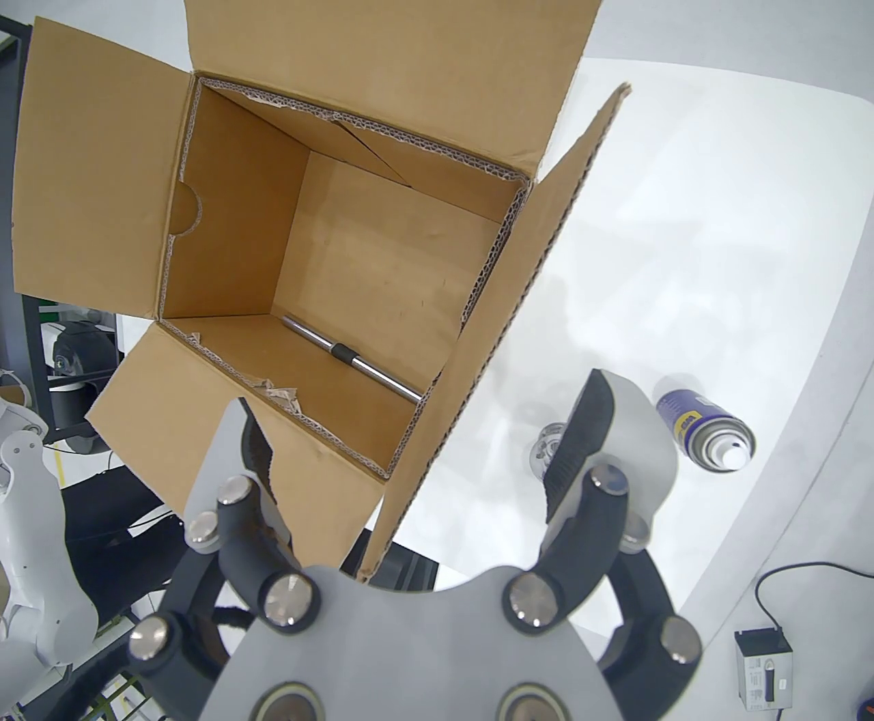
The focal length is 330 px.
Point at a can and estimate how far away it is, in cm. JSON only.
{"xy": [707, 429], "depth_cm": 22.4}
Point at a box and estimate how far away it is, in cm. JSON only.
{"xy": [382, 226], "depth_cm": 38.2}
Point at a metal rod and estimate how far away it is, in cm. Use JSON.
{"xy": [351, 357], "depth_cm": 41.3}
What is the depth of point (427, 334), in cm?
38.9
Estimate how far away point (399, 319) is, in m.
0.40
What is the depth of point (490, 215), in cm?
31.5
